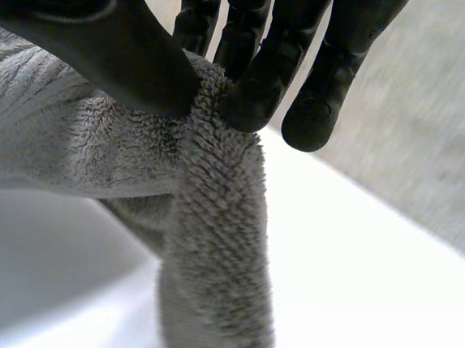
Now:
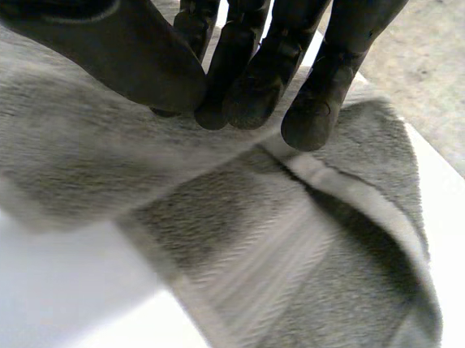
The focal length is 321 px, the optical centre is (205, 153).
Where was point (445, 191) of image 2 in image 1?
[370, 245]
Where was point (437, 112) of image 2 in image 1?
[356, 159]
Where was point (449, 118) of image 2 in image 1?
[368, 162]
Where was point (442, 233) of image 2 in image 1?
[355, 307]
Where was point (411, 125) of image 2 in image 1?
[339, 174]
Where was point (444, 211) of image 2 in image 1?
[363, 275]
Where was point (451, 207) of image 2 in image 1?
[375, 263]
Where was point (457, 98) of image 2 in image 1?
[368, 144]
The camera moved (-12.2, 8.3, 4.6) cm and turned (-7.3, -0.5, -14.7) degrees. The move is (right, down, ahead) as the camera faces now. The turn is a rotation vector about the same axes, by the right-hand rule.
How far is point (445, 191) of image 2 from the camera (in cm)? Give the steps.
In image 1: (370, 245)
Lens distortion: small
With the camera's turn undone = (370, 245) rotated by (7.3, 0.5, 14.7) degrees = (345, 240)
Parallax in x = 345 − 445 = -100 px
Pixels from centre = 345 − 205 = 140 px
Depth = (focal length × move right − pixels from centre × move ahead) ÷ parallax = (321 × (-12.2) − 140 × 4.6) ÷ (-100) = (-3916.2 − 644) ÷ (-100) = -4560.2 ÷ (-100) = 45.6 cm
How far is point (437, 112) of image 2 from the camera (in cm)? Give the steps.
In image 1: (356, 159)
Lens distortion: small
With the camera's turn undone = (356, 159) rotated by (7.3, 0.5, 14.7) degrees = (358, 157)
Parallax in x = 358 − 437 = -79 px
Pixels from centre = 358 − 205 = 153 px
Depth = (focal length × move right − pixels from centre × move ahead) ÷ parallax = (321 × (-12.2) − 153 × 4.6) ÷ (-79) = (-3916.2 − 703.8) ÷ (-79) = -4620 ÷ (-79) = 58.5 cm
